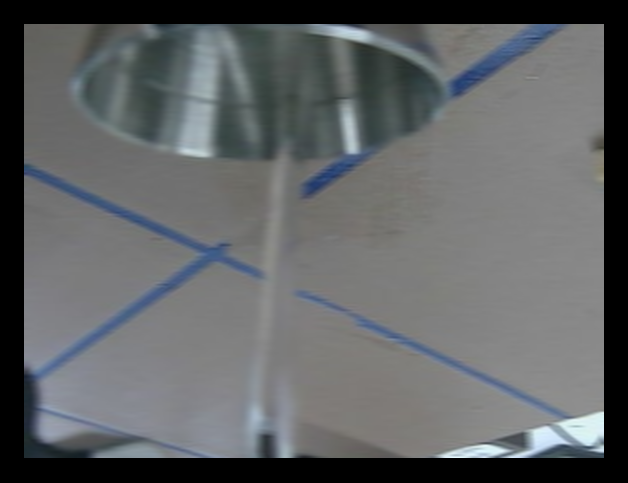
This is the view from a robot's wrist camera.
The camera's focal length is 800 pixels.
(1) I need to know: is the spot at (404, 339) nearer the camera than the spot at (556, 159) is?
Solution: no
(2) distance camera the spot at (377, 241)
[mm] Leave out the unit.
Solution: 510
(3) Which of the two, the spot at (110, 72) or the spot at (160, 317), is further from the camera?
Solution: spot at (160, 317)
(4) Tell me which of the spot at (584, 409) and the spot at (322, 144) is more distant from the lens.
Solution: spot at (584, 409)
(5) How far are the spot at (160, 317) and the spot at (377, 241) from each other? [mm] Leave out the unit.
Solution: 209
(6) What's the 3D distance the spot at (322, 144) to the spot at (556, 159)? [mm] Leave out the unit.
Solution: 315
